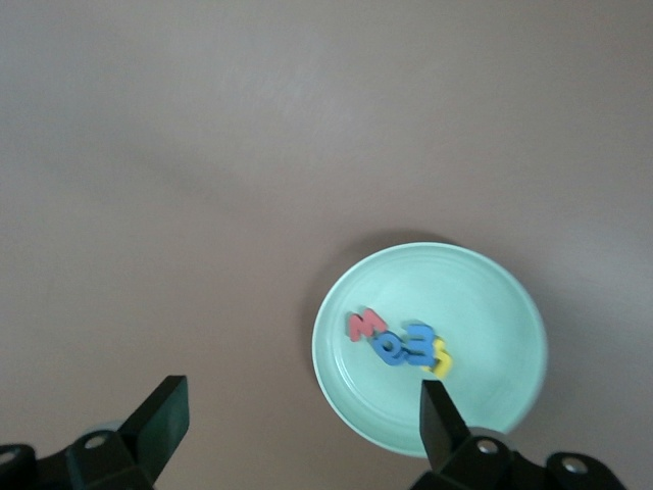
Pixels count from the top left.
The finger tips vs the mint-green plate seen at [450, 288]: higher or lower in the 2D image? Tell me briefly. The finger tips are lower in the 2D image.
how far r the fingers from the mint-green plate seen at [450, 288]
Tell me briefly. approx 23 centimeters
